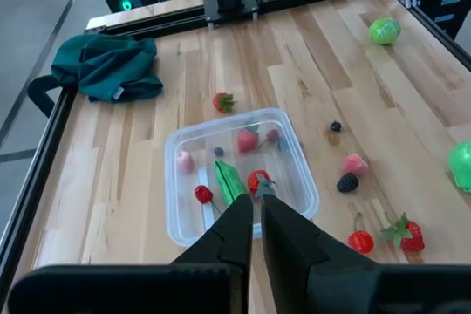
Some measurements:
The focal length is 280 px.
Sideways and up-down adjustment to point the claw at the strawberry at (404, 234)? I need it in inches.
Right 7 inches, then down 5 inches.
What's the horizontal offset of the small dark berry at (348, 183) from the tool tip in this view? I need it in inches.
Right 5 inches.
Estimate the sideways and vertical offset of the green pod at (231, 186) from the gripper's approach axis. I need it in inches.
Left 1 inch, then down 4 inches.
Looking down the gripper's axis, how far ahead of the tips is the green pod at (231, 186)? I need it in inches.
10 inches.
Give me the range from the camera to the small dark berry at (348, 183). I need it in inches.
14 inches.
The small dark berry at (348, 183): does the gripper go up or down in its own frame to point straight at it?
Down.
